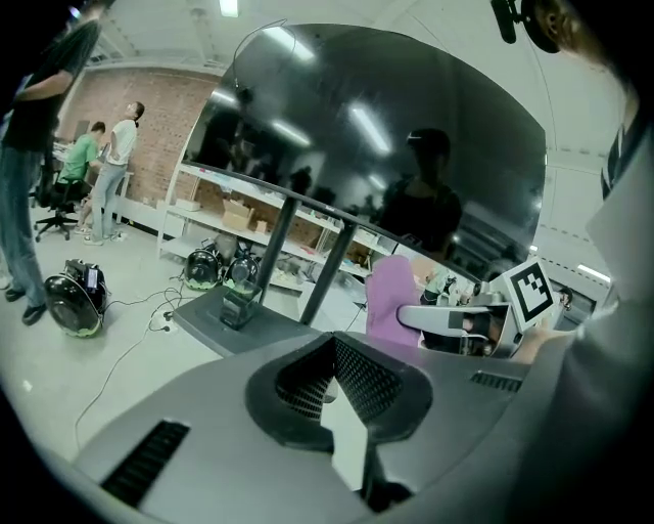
Query: Which is farther from the spot the photo was taken from, the cloth at x=388, y=302 or the base plate at x=265, y=328?
Result: The base plate
Query: Estimate how far from the lens the surface at x=367, y=193 is. Report lengths in centimeters.
Result: 34.2 centimeters
Query: Estimate the camera's range to the surface at x=235, y=215. Report lengths in centimeters.
Result: 140.5 centimeters
Query: What's the distance to the surface at x=450, y=313 from the camera position? Report lengths in centimeters.
Result: 13.3 centimeters
Query: If you measured straight from the surface at x=235, y=215 to the cloth at x=388, y=302 with a ruler, what would you get? Report lengths in centimeters.
Result: 166.9 centimeters
